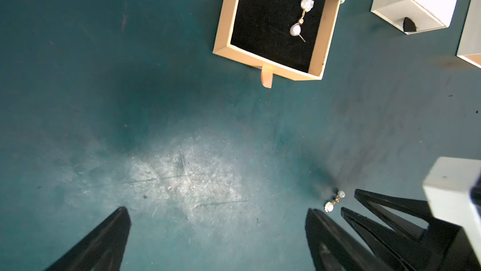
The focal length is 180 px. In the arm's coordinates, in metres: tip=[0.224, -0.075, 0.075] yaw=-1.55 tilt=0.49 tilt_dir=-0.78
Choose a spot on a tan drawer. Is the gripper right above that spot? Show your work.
Tan drawer: pixel (221, 28)
Where the gripper would land: (191, 170)
Gap right in the picture ~ 0.023 m
Gap up in the picture ~ 0.108 m
Picture right, in the arm's axes = (cos(yaw), sin(yaw)) = (cos(-1.55), sin(-1.55)) = (0.021, -1.000)
Picture up, in the arm's axes = (-sin(yaw), cos(yaw)) = (1.000, 0.021)
Move = gap right * picture right + gap up * picture up = 0.023 * (0.021, -1.000) + 0.108 * (1.000, 0.021) = (0.108, -0.021) m
Target = tip + move = (0.224, -0.075) + (0.108, -0.021) = (0.332, -0.096) m
Distance to move = sqrt(0.108**2 + (-0.021)**2) = 0.110 m
Lined up (within 0.02 m)? 0.110 >= 0.02, so no
